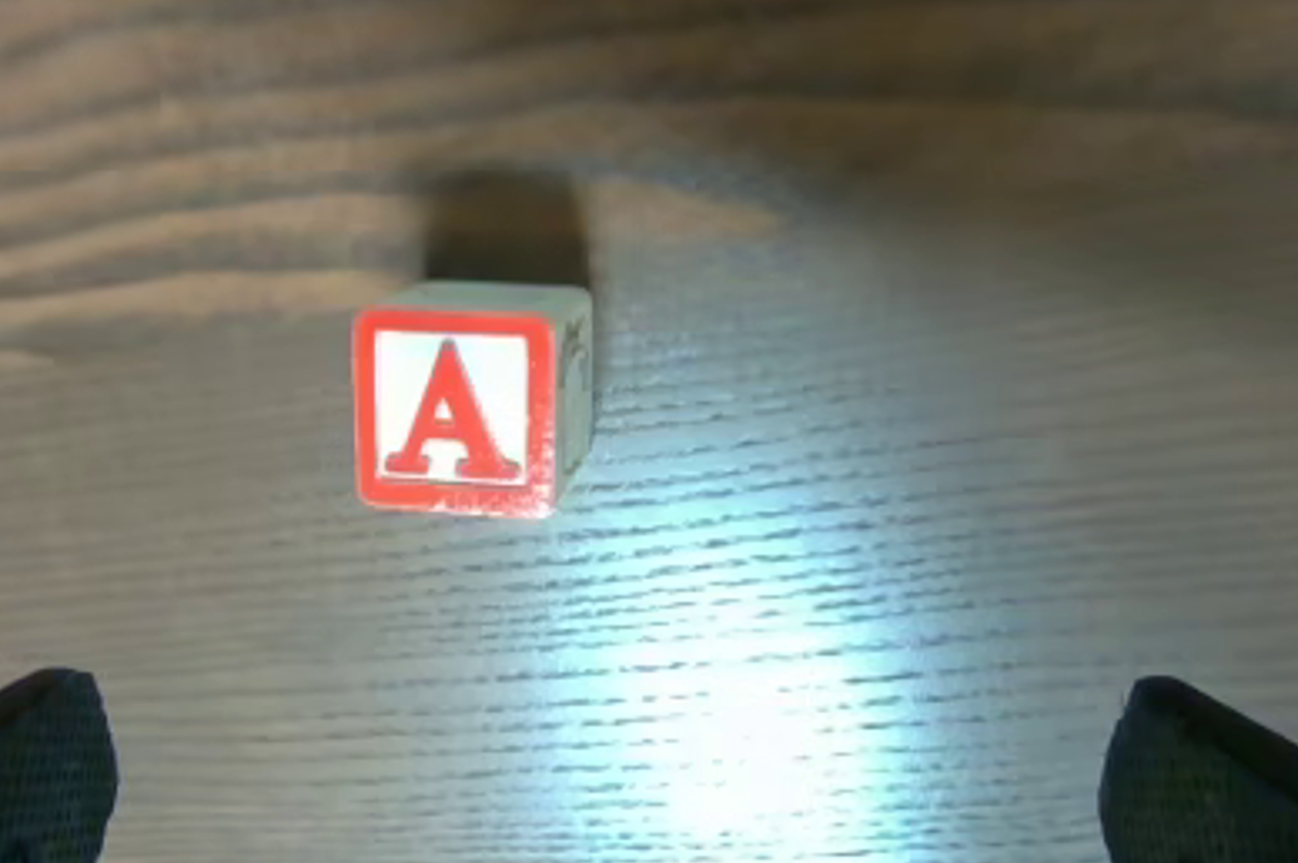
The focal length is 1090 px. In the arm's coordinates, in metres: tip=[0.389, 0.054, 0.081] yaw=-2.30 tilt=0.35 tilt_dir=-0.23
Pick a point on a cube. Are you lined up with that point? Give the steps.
Cube: at (473, 366)
Going straight down, the gripper lands at: (681, 465)
Offset right in the image ≈ -0.027 m
Offset up in the image ≈ 0.021 m
Image right, in the arm's axes = (cos(yaw), sin(yaw)) = (cos(-2.30), sin(-2.30)) = (-0.666, -0.746)
Image up, in the arm's axes = (-sin(yaw), cos(yaw)) = (0.746, -0.666)
Move = offset right * image right + offset up * image up = -0.027 * (-0.666, -0.746) + 0.021 * (0.746, -0.666) = (0.034, 0.006) m
New position = tip + move = (0.389, 0.054) + (0.034, 0.006) = (0.423, 0.060) m
Length of the move = sqrt(0.034^2 + 0.006^2) = 0.035 m
Lined up (within 0.02 m)? 0.035 >= 0.02, so no
